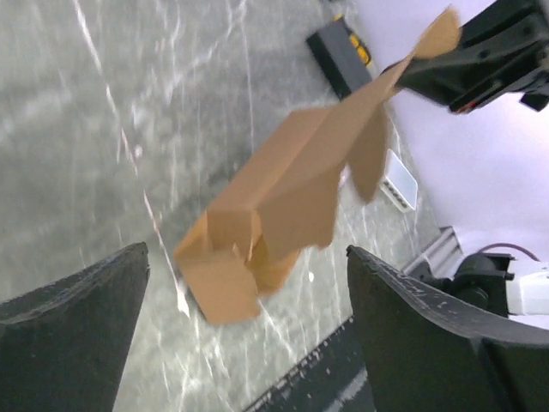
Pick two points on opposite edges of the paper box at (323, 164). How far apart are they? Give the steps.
True size ≈ 32.2 cm
Edge pixels: (194, 296), (459, 26)
Size in pixels = √((459 − 194)² + (296 − 26)²) = 378 px
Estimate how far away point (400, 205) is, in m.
0.644
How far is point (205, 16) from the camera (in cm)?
43.7
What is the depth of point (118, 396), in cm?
27.0
